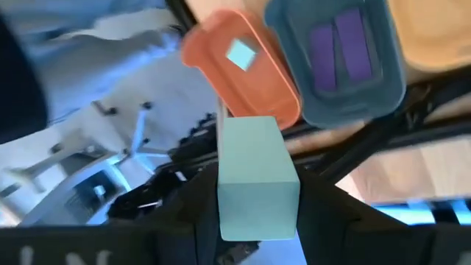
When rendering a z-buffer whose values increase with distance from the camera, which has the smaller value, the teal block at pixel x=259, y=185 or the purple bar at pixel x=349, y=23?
the teal block
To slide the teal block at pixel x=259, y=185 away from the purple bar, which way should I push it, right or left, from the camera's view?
left
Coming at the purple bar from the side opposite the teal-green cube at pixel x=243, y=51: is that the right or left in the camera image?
right
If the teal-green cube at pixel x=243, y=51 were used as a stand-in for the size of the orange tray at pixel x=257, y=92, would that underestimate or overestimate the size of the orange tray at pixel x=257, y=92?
underestimate
